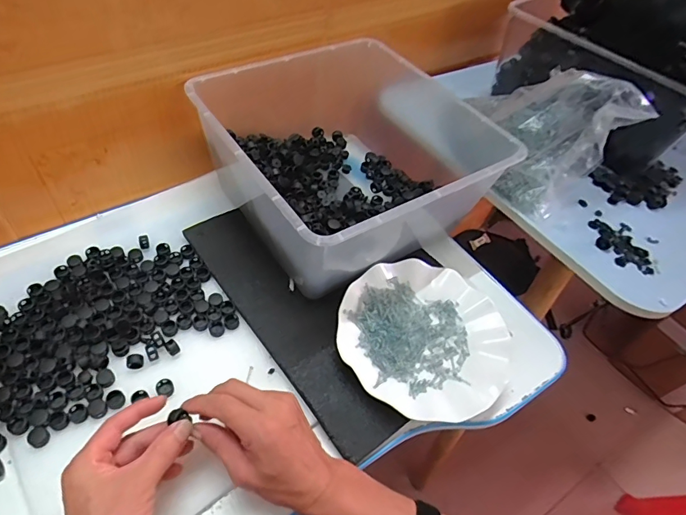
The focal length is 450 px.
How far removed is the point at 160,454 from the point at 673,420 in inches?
52.62

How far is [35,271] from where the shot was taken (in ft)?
1.608

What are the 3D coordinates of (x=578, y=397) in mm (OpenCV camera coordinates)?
(616, 368, 1246)

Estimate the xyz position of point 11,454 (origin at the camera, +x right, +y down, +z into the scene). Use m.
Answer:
(-0.308, 0.183, 0.385)

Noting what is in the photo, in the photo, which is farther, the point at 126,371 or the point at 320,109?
the point at 320,109

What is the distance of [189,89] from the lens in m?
0.513

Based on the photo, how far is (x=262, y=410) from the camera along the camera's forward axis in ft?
1.196

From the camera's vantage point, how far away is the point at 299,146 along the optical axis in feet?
2.151

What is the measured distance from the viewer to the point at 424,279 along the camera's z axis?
54.7cm

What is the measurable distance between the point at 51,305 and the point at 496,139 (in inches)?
21.78

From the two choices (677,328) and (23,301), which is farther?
(677,328)

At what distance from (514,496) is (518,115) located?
904mm

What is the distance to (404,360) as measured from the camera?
1.592 ft

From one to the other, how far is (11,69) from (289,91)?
347mm

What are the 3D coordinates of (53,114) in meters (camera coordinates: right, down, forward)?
(-0.317, -0.157, 0.459)

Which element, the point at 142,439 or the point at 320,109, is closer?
the point at 142,439

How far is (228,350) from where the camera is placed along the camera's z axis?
1.569 ft

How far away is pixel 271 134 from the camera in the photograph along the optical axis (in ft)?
2.198

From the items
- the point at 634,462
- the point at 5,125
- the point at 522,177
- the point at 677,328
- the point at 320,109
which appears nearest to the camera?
the point at 5,125

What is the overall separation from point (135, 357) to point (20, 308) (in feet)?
0.488

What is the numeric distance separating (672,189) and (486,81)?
31.4 cm

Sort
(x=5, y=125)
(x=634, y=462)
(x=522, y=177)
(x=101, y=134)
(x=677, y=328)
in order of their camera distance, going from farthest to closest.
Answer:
(x=634, y=462)
(x=677, y=328)
(x=522, y=177)
(x=101, y=134)
(x=5, y=125)

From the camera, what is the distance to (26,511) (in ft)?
1.194
